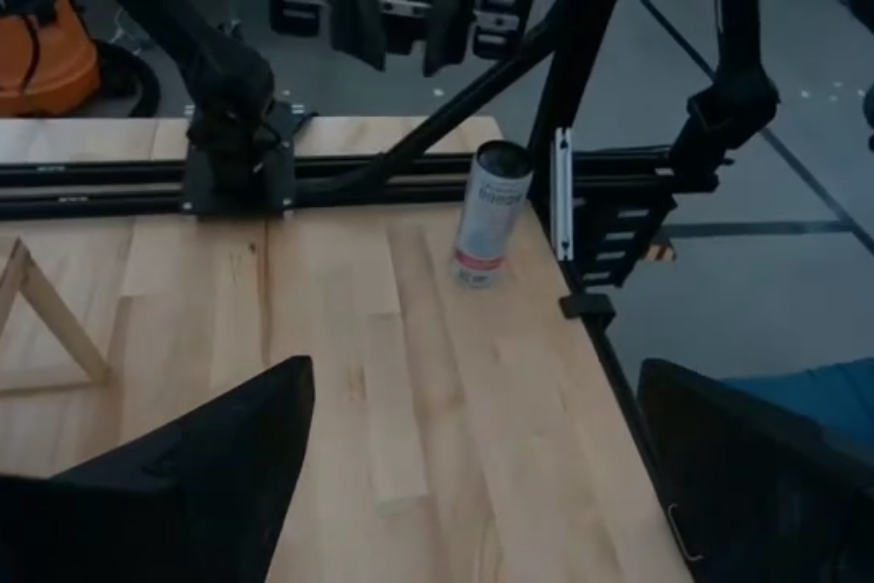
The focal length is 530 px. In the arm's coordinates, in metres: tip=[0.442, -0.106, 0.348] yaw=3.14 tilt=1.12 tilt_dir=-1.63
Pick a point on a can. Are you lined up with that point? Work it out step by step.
Can: pixel (500, 162)
Going straight down, the gripper lands: below the picture
Offset right in the picture ≈ 0.062 m
Offset up in the picture ≈ 0.361 m
Picture right, in the arm's axes = (cos(yaw), sin(yaw)) = (cos(3.14), sin(3.14)) = (-1.000, 0.002)
Picture up, in the arm's axes = (-sin(yaw), cos(yaw)) = (-0.002, -1.000)
Move = offset right × picture right + offset up × picture up = 0.062 × (-1.000, 0.002) + 0.361 × (-0.002, -1.000) = (-0.063, -0.361) m
New position = tip + move = (0.442, -0.106) + (-0.063, -0.361) = (0.379, -0.467) m
Length of the move = √((-0.063)² + (-0.361)²) = 0.366 m
Lined up (within 0.02 m)? 0.366 ≥ 0.02, so no
